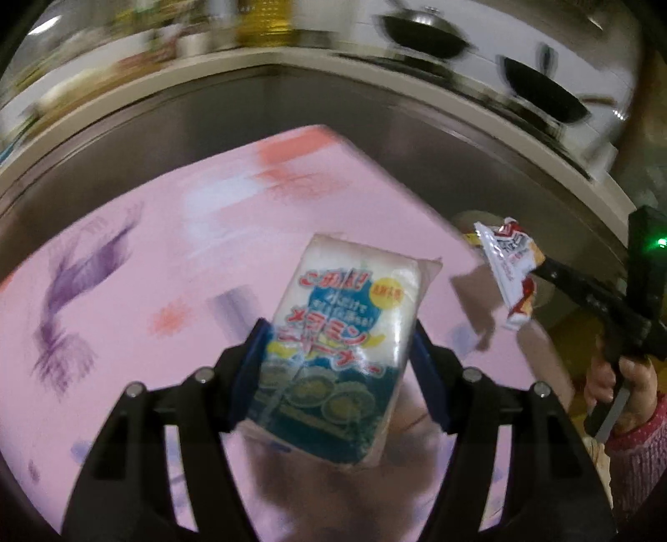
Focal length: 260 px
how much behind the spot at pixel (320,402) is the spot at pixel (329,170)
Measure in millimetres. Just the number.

259

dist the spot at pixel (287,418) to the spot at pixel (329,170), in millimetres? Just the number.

323

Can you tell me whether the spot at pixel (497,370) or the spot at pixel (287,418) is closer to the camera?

spot at pixel (287,418)

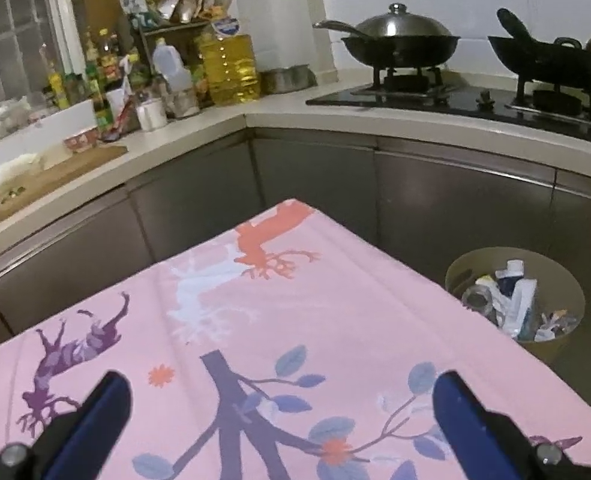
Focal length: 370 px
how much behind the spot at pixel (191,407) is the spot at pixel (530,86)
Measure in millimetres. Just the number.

403

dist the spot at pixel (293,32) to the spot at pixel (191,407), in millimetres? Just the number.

1288

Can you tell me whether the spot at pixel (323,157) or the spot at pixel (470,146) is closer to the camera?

spot at pixel (470,146)

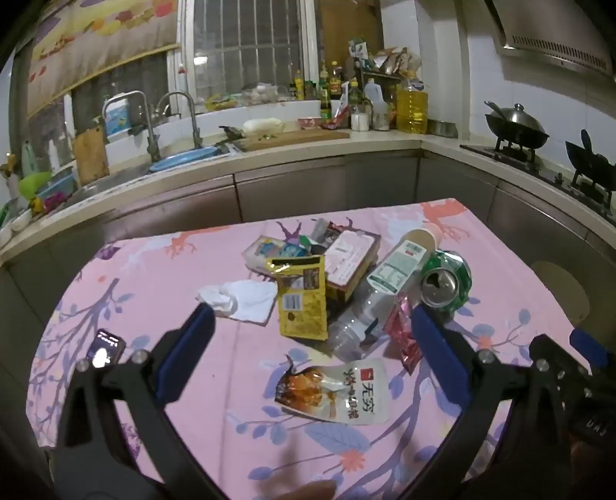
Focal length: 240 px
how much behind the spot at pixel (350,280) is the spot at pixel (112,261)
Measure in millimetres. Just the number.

180

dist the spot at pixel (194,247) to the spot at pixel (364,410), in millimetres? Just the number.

456

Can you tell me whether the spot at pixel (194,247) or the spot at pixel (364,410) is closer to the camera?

spot at pixel (364,410)

